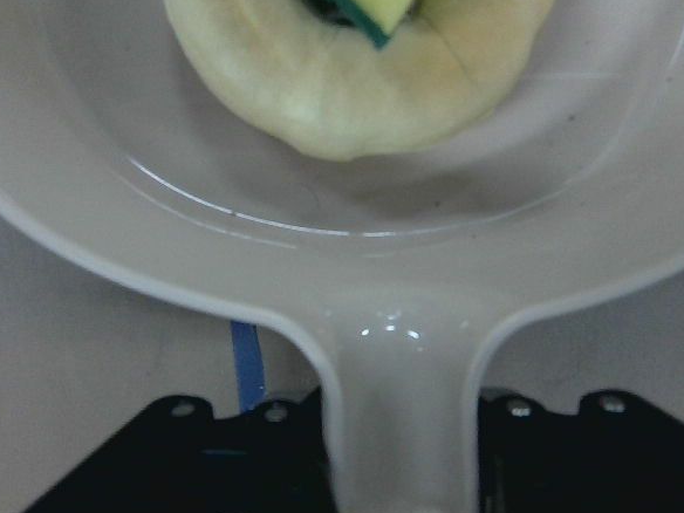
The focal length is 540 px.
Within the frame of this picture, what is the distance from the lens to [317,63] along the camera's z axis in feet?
0.429

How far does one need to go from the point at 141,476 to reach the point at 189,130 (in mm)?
107

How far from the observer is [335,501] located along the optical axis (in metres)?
0.080

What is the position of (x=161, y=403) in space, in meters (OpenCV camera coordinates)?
(-0.036, 0.029, 0.107)

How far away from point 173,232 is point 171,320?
4.2cm

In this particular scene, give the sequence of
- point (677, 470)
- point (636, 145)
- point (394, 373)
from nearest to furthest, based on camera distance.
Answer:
point (677, 470) < point (394, 373) < point (636, 145)

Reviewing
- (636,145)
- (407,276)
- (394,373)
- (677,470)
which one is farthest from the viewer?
(636,145)

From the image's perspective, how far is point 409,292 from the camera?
0.133 m

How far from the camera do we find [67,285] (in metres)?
0.178

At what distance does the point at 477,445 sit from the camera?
0.107 metres

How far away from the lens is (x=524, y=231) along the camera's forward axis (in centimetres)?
15.9

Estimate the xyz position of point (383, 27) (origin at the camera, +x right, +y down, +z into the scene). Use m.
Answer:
(0.009, -0.051, 0.122)

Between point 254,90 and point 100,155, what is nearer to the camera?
point 254,90

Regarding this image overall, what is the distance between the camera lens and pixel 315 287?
0.140 m

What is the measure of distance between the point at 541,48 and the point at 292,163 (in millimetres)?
85

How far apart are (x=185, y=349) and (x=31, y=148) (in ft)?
0.256

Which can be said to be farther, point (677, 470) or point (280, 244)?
point (280, 244)

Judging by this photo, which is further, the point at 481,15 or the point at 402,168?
the point at 402,168

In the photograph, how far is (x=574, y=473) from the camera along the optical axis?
93 millimetres

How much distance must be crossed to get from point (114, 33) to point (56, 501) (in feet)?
0.434

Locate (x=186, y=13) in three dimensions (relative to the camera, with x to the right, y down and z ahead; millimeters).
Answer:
(-37, -58, 129)

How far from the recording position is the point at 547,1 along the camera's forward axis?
142 millimetres
